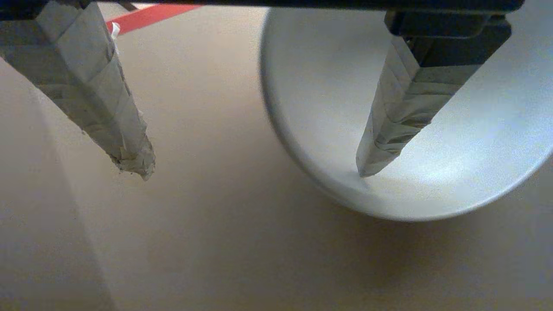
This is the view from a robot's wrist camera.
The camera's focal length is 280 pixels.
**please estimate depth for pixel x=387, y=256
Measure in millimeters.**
175 mm

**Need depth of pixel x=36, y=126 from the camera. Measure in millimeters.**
171 mm

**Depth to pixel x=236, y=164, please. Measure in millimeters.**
177 mm

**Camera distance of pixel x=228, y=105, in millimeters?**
172 mm

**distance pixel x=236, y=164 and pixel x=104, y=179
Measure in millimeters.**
85 mm

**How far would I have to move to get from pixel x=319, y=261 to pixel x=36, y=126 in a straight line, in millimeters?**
196 mm

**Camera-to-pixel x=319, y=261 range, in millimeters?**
177 mm

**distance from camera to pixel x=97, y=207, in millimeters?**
176 mm

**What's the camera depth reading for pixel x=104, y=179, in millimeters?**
177 mm

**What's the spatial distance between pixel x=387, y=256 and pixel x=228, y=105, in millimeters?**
137 mm

